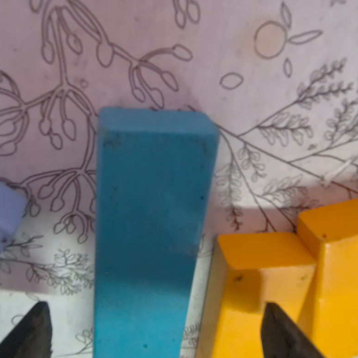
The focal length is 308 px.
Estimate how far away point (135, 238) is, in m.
0.082
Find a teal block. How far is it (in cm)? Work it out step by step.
Pixel: (148, 226)
Edges: (95, 246), (199, 251)
Size in pixels = sqrt((199 - 95)**2 + (251 - 246)**2) = 104 px
True size ~ 2.8 cm
Distance = focal length * true size / size in pixels = 308 * 2.8 / 104 = 8.3 cm
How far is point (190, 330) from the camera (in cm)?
11.9
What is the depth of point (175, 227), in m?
0.082
